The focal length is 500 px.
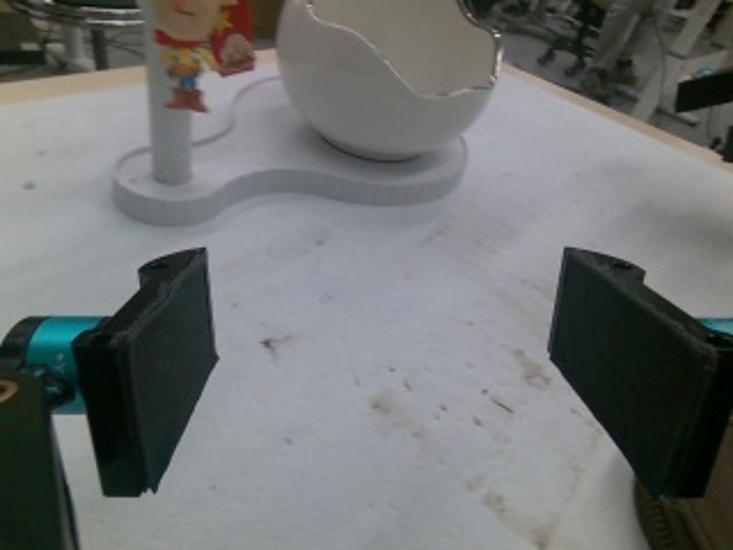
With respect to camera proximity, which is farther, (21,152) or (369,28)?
(369,28)

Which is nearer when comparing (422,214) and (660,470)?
(660,470)

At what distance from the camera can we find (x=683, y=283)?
317mm

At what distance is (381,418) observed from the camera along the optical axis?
0.620 ft

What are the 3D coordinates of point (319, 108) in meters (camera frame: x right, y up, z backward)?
(-0.027, 0.096, -0.286)

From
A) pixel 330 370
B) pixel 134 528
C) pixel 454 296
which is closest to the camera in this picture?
pixel 134 528

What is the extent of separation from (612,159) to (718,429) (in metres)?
0.434

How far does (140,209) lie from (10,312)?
0.254 ft

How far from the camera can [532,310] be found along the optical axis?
0.260m

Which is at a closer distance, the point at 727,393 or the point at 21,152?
the point at 727,393

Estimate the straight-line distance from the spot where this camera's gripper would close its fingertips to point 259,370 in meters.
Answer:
0.095

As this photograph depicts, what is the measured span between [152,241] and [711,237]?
38.1 centimetres

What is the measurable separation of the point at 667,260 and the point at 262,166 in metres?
0.266

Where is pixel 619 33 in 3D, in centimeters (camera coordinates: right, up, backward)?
(153.5, 147.0, -309.0)

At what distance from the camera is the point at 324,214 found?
284mm

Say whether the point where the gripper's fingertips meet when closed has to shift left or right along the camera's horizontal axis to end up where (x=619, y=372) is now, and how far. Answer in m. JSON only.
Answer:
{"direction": "right", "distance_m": 0.040}

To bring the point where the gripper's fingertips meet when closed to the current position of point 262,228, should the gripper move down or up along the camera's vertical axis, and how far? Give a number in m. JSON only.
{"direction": "up", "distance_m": 0.032}

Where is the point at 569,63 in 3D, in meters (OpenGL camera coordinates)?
(1.410, 1.480, -3.534)

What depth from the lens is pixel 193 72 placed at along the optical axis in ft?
0.712

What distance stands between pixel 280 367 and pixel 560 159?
1.086ft

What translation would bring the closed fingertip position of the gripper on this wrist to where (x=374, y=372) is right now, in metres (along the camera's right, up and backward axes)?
(0.000, -0.033, -0.092)

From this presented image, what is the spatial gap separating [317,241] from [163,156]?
88mm

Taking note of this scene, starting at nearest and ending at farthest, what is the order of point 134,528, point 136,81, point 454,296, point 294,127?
point 134,528, point 454,296, point 294,127, point 136,81

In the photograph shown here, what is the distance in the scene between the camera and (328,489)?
16.3 centimetres

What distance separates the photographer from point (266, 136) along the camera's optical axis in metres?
0.314

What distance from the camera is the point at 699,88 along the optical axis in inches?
14.20

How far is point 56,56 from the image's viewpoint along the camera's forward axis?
5.670 ft
